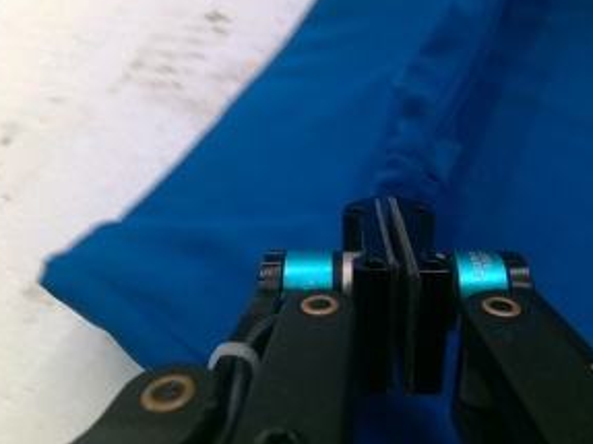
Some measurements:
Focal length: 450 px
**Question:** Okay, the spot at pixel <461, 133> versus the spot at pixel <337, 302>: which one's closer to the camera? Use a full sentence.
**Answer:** Comparing how far the spot at pixel <461, 133> and the spot at pixel <337, 302> are from the camera, the nearer is the spot at pixel <337, 302>.

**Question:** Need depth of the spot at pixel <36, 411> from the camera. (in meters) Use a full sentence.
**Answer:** From the lens, the spot at pixel <36, 411> is about 0.155 meters away.

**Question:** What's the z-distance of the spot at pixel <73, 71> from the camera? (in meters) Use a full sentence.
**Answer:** The camera sees the spot at pixel <73, 71> at a depth of 0.265 meters.

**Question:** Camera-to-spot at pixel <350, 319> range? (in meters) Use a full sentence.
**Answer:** The picture puts the spot at pixel <350, 319> at a depth of 0.071 meters.

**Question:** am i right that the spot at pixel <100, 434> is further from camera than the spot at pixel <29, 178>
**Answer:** nope

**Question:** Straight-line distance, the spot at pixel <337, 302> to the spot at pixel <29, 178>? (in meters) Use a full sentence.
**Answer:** A straight line from the spot at pixel <337, 302> to the spot at pixel <29, 178> would be 0.199 meters long.

